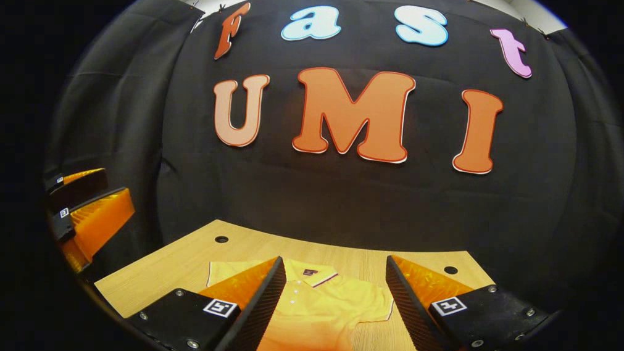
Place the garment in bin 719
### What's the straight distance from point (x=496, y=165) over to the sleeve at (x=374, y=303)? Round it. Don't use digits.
Sixty centimetres.

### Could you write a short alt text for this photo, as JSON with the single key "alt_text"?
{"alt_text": "Wide-angle view from a gripper over a yellow shirt on a wooden table, with colorful letters reading Fast UMI on a black curtain behind"}

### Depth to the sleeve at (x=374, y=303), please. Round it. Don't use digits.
Thirty-seven centimetres.

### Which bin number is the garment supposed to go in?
The garment is supposed to go in bin 719.

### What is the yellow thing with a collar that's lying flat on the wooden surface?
It is a yellow collared shirt, like a polo shirt.

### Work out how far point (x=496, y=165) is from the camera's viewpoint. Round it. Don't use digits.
Forty-three centimetres.

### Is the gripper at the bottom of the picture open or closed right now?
The gripper is open, with a clear gap between its two fingers.

